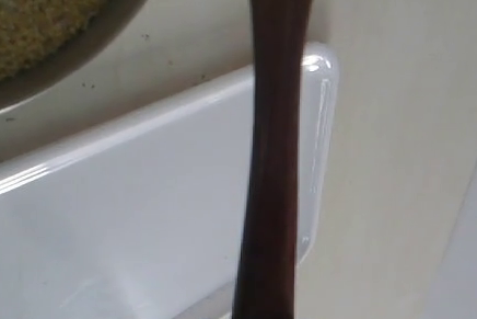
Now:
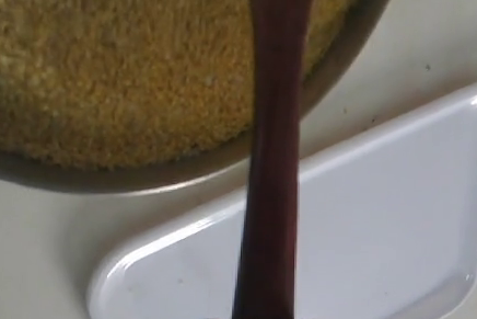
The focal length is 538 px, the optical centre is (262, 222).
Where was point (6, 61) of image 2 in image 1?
out of view
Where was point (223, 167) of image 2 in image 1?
out of view
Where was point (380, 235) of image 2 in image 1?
[216, 198]
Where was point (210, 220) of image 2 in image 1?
[12, 183]
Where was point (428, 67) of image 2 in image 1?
hidden
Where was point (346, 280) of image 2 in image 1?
[182, 246]
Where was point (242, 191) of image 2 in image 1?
[51, 148]
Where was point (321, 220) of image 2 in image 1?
[150, 183]
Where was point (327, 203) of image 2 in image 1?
[156, 164]
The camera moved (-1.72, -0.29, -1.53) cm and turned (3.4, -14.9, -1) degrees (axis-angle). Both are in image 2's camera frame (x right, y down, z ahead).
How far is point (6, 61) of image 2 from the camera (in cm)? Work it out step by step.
In image 1: out of view, so can't triangulate
Estimated depth ≈ 13.1 cm
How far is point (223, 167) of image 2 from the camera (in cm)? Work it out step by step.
In image 1: out of view, so can't triangulate
Estimated depth ≈ 16.2 cm
